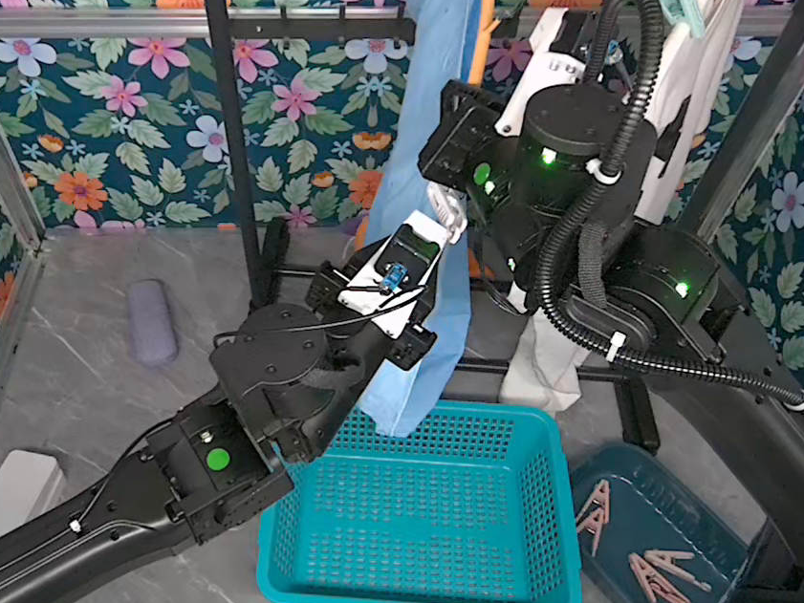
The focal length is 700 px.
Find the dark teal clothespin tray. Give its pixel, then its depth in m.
(646, 530), 0.890 m
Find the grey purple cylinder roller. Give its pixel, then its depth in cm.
(146, 298), 110.6 cm
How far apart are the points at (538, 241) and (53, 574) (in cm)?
34.9
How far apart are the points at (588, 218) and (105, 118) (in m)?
0.878
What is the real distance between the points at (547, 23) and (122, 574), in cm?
46.0
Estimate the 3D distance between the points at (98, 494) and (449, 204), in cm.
32.1
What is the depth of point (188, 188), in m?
1.193
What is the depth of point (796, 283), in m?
1.029
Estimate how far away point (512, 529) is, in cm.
89.7
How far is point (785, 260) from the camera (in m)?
1.054
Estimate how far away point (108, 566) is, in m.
0.432
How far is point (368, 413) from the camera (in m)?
0.670
